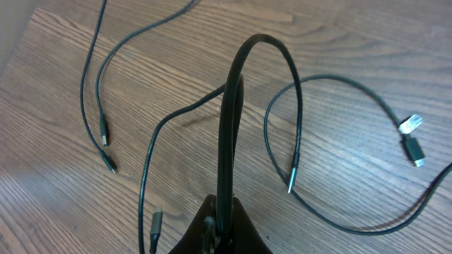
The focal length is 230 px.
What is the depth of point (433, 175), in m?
0.218
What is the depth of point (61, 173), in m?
0.354
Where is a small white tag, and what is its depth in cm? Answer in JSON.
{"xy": [413, 122], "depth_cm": 22.1}
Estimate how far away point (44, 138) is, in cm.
37.7
